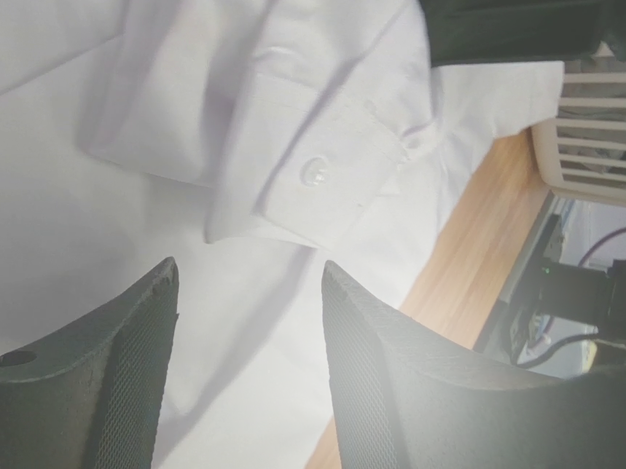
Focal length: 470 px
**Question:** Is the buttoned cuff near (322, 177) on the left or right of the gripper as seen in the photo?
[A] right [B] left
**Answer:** A

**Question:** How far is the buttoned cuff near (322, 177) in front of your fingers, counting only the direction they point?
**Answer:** 3 centimeters.

